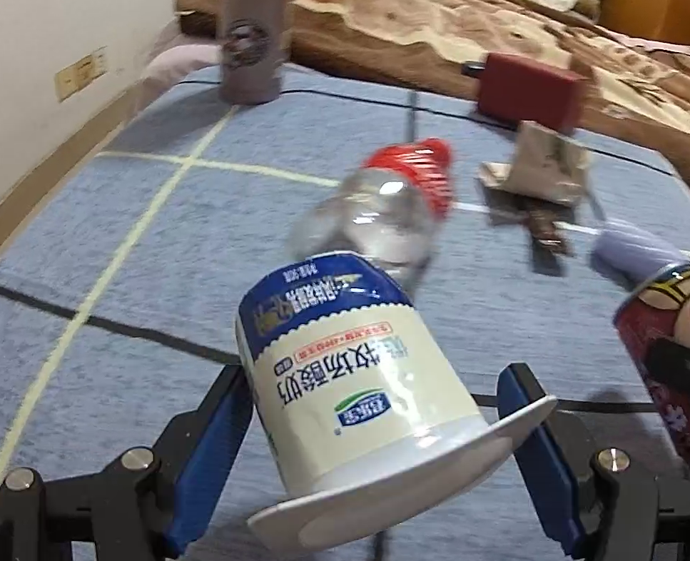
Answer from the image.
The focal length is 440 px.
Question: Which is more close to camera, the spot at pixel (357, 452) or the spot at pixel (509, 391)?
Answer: Closer: the spot at pixel (357, 452)

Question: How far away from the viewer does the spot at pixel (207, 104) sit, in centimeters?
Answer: Roughly 37.8 cm from the viewpoint.

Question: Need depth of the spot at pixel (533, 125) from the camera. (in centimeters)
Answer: That's 26.5 cm.

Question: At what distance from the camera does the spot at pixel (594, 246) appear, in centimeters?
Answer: Around 27.0 cm.

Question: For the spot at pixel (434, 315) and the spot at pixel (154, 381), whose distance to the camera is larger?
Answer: Farther: the spot at pixel (434, 315)

